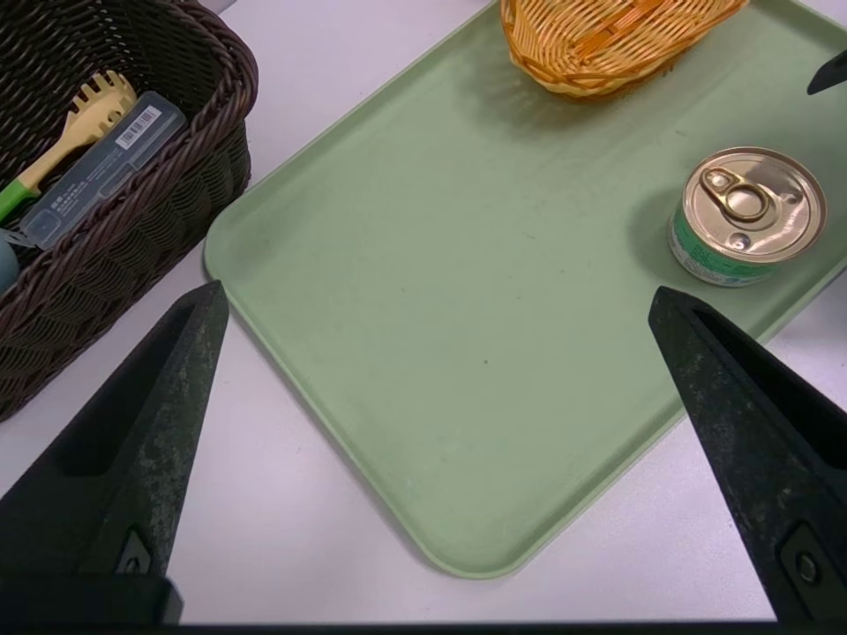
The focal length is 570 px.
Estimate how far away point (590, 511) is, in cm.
28.0
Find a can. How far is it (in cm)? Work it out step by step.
Pixel: (749, 219)
Endpoints: (704, 161), (778, 264)
Size in the image = √((778 - 704)² + (264 - 161)²) = 127 px
True size ≈ 6.4 cm
Depth = focal length × true size / size in the image = 570 × 6.4 / 127 = 28.7 cm
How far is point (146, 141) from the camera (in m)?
0.369
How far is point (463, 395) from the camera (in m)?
0.309
